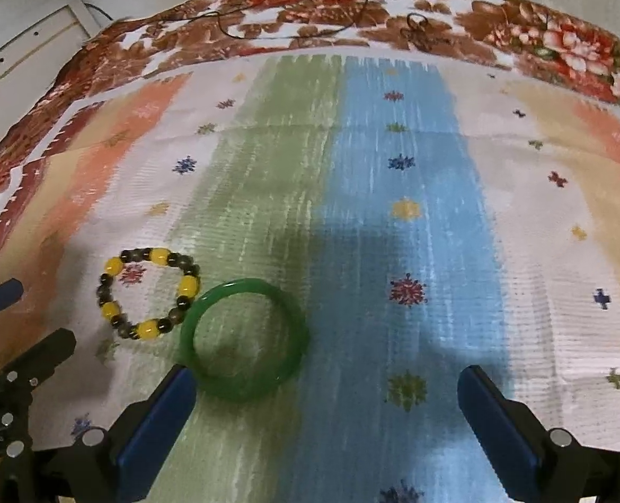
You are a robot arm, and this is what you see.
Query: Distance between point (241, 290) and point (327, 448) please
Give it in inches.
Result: About 4.1 inches apart.
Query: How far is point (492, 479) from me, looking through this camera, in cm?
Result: Close to 11.1 centimeters.
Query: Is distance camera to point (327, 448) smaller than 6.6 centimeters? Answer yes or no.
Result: no
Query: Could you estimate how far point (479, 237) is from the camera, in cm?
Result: 19.5 centimeters from the camera.
